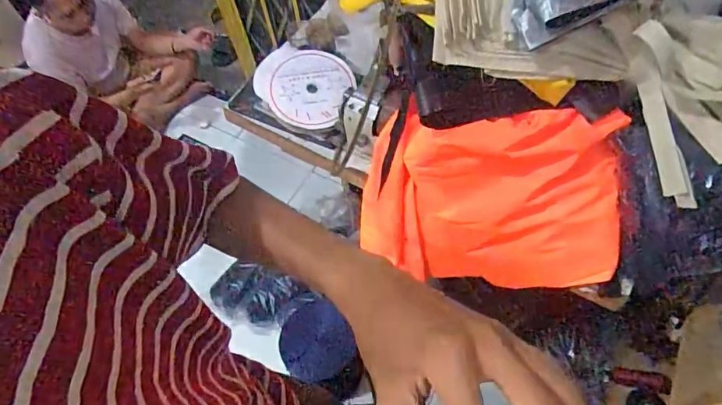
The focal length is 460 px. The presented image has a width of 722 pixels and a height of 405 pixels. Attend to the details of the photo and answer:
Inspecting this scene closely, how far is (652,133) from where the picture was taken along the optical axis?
709mm

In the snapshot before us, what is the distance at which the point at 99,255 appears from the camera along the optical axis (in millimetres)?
273

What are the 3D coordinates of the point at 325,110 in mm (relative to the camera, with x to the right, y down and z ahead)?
(-77, -201, 1003)

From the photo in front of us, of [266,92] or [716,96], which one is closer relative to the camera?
[716,96]

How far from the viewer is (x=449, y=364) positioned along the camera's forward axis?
0.736ft

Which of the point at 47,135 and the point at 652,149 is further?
the point at 652,149

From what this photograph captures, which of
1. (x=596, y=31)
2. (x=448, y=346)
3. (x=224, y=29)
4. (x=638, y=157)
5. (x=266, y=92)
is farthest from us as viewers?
(x=224, y=29)

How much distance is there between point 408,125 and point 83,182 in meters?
0.602

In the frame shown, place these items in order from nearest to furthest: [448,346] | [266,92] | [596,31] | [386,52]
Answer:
[448,346] < [596,31] < [386,52] < [266,92]

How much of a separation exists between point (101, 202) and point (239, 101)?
0.835 m

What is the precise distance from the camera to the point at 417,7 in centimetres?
74.6

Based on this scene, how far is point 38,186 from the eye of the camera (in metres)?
0.232

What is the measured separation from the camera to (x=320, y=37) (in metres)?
1.161

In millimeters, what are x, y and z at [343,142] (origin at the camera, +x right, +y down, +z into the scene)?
(-39, -131, 1012)

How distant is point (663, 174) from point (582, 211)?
5.13 inches

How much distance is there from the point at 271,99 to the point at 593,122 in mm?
655

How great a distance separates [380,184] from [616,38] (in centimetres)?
47.7

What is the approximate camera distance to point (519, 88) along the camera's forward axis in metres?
0.709

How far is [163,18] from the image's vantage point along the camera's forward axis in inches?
68.13

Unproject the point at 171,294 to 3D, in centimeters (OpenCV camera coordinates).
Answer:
(-14.4, 7.0, 35.0)

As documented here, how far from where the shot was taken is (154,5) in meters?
1.695

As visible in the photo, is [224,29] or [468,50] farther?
[224,29]

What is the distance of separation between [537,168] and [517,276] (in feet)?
0.757
